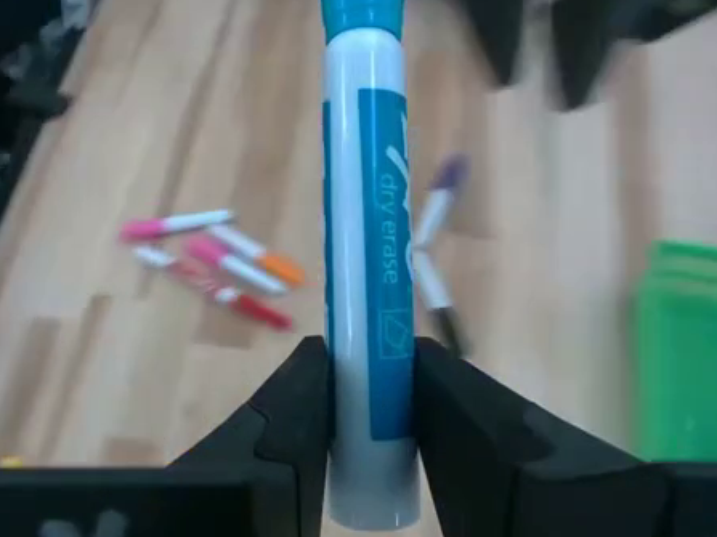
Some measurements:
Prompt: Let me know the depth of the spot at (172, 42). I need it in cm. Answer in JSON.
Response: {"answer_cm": 48.8}

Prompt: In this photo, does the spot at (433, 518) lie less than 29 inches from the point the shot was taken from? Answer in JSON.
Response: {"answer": true}

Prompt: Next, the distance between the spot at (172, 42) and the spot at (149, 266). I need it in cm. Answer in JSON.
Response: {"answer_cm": 23.6}

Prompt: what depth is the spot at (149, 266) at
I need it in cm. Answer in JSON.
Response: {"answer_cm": 40.0}

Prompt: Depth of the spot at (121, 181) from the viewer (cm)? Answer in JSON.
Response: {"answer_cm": 42.8}

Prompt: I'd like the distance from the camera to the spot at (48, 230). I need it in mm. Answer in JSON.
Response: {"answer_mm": 409}

